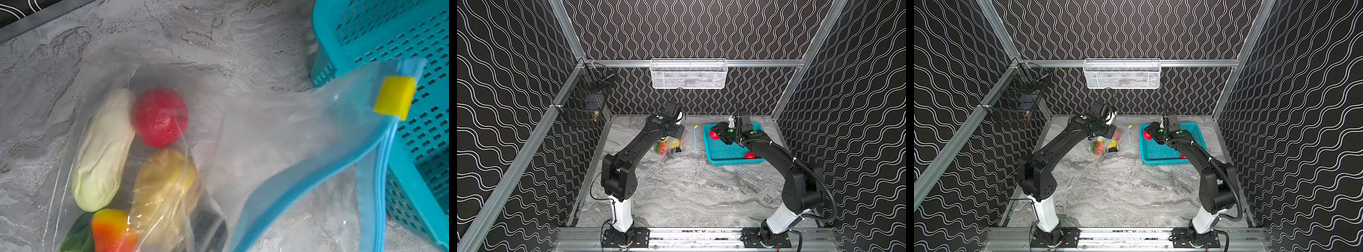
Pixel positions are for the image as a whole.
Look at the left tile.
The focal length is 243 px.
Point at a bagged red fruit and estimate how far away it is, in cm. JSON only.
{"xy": [160, 115], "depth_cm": 24.8}
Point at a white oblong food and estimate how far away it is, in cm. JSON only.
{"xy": [104, 151], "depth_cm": 24.7}
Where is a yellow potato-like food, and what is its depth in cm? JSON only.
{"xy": [163, 185], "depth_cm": 24.7}
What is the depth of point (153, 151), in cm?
27.4
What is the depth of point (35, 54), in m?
0.315
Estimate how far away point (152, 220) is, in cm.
24.4
